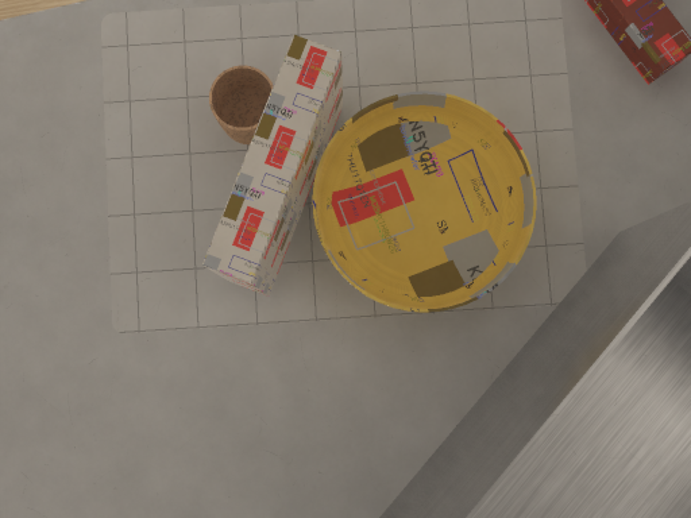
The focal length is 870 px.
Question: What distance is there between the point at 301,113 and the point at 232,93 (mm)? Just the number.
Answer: 149

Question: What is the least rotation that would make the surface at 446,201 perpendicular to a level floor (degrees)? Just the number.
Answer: 90

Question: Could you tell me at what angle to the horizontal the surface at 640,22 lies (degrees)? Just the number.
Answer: 1

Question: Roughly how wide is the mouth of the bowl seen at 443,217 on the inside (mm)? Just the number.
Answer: 162

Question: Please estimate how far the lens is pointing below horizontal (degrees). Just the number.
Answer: 84

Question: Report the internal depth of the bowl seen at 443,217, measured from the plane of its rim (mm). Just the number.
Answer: 50

